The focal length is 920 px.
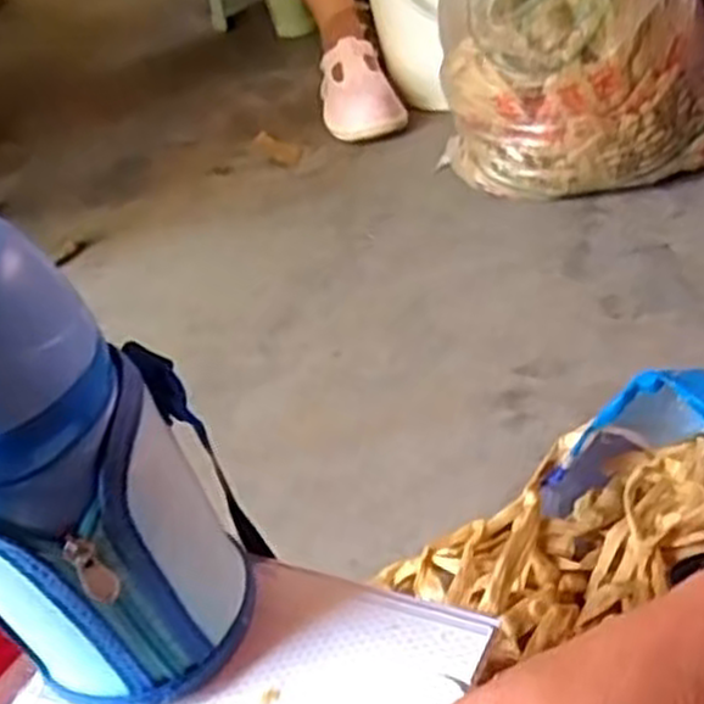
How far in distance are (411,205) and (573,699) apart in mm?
1251

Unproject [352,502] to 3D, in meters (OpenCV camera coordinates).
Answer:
(0.004, 0.160, 0.959)

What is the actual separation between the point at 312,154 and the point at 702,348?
78.3cm

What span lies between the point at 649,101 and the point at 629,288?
0.26 metres

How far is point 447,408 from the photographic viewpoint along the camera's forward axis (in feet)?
3.46

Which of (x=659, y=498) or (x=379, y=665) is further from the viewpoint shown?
(x=659, y=498)

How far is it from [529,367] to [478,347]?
0.260 feet

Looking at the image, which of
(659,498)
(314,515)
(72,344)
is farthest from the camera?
(314,515)

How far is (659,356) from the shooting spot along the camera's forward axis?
40.59 inches

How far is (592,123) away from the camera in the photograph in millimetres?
1206

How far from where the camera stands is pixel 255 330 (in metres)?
1.23

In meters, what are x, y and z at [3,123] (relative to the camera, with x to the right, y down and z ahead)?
(-0.609, -0.398, 1.834)

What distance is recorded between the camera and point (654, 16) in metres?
1.17

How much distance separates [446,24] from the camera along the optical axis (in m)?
1.29

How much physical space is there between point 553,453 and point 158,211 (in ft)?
2.99

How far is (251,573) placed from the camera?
431 mm

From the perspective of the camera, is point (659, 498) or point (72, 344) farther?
point (659, 498)

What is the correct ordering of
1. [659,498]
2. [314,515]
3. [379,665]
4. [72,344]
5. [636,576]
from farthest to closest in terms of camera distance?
[314,515]
[659,498]
[636,576]
[379,665]
[72,344]

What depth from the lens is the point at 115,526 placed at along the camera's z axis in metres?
0.34

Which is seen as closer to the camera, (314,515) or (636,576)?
(636,576)

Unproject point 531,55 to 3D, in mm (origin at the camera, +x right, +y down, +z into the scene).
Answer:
(232, -368, 1174)

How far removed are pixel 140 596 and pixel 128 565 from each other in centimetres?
1.9

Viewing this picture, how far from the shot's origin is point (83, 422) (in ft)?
1.11
